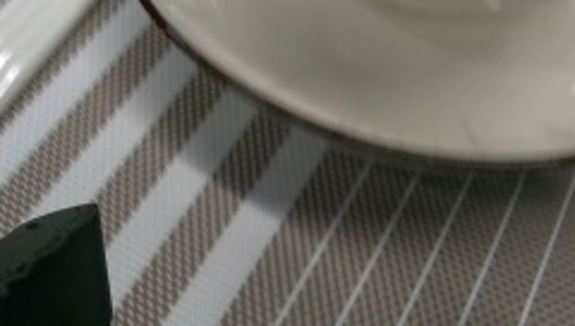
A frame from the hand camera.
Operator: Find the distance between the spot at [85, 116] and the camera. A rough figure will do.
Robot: 6 inches.
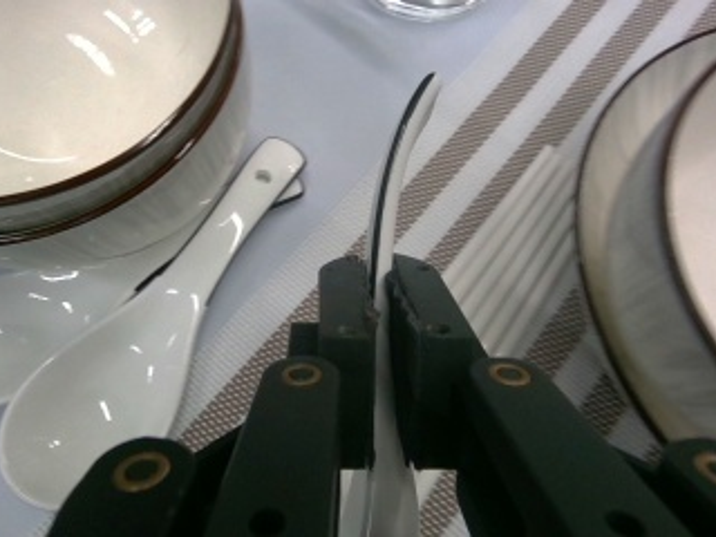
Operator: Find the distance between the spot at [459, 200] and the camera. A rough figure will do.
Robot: 7 inches.
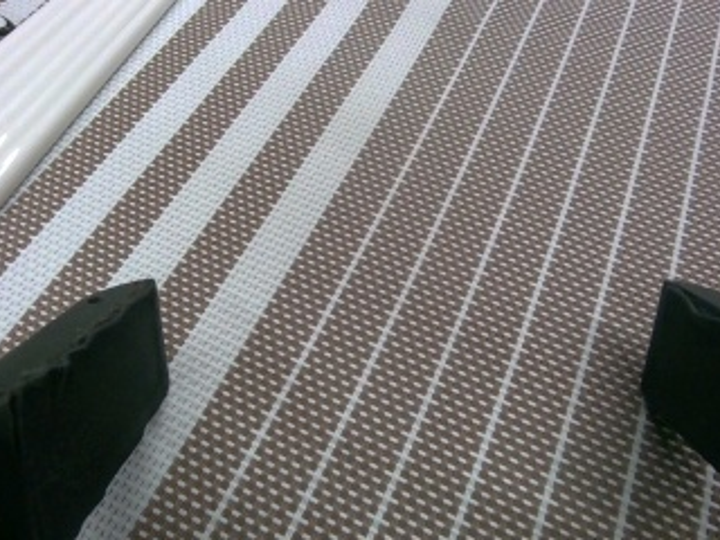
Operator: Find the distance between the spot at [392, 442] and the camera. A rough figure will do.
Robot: 4 inches.
